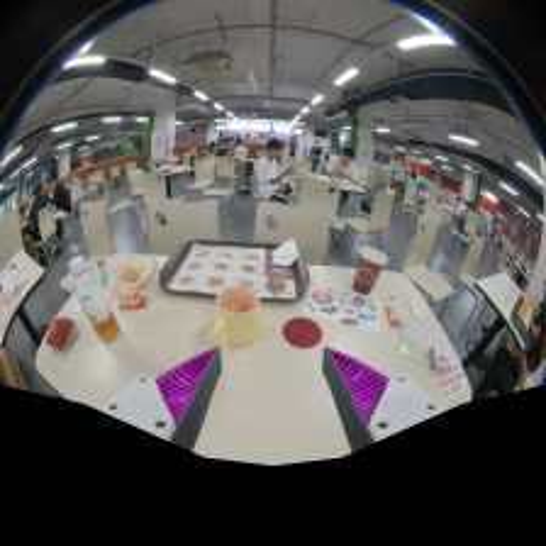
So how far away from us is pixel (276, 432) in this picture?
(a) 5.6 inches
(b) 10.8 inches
(b) 10.8 inches
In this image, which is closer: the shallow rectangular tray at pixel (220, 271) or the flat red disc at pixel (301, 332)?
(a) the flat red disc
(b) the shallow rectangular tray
(a) the flat red disc
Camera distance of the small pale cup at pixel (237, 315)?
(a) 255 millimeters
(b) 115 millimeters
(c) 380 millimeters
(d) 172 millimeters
(c) 380 millimeters
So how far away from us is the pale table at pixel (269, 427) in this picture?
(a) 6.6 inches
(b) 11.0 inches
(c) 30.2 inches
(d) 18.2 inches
(b) 11.0 inches
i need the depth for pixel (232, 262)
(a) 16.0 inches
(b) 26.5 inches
(b) 26.5 inches
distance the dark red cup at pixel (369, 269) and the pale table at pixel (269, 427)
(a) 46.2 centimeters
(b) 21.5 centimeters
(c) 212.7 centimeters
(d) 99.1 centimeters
(a) 46.2 centimeters
